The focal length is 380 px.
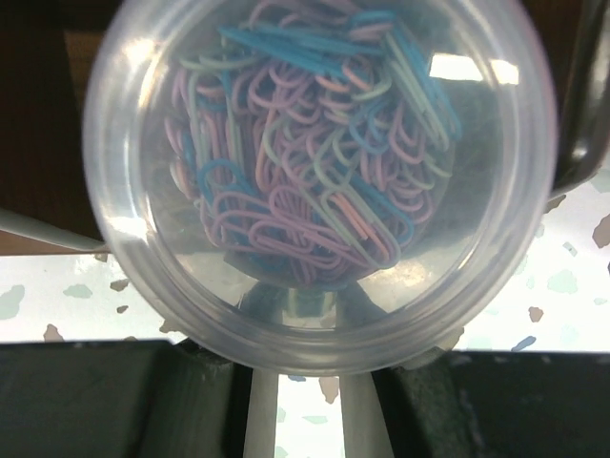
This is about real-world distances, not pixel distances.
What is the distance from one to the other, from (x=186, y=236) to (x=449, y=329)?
48 millimetres

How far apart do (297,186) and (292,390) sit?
7.25 inches

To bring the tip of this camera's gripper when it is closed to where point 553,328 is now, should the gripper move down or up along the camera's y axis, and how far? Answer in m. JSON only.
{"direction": "down", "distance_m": 0.038}

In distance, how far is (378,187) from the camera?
0.062m

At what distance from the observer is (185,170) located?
0.060 metres

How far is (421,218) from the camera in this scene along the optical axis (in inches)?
2.47

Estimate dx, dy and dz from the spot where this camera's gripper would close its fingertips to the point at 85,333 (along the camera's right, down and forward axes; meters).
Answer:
(-0.120, 0.035, 0.049)

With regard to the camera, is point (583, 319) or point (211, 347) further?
point (583, 319)

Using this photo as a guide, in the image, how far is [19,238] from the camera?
0.453ft

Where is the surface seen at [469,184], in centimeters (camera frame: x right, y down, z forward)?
(2.5, -0.8, 6.1)

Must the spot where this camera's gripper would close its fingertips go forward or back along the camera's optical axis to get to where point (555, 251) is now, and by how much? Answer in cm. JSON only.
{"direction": "forward", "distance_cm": 5.8}

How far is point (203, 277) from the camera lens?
2.51 inches

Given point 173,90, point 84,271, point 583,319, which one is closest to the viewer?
point 173,90

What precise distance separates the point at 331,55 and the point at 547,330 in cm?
22.8

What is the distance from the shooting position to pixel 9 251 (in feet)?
0.460

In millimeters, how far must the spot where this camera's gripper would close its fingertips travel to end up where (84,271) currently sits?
122

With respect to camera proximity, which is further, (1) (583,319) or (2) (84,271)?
(1) (583,319)

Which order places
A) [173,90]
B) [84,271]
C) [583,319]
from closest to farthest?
[173,90], [84,271], [583,319]

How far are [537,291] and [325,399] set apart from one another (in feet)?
0.449

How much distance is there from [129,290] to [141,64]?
165 mm

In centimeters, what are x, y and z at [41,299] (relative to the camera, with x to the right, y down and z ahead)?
(-14.0, 3.3, 19.2)

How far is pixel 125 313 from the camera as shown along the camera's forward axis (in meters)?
0.197

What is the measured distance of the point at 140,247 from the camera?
0.060 meters

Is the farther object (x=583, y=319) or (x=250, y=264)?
(x=583, y=319)

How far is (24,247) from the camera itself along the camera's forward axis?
0.140 meters

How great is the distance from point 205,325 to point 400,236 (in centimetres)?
3.7

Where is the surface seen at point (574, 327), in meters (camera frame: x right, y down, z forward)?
(0.156, 0.055, 0.220)
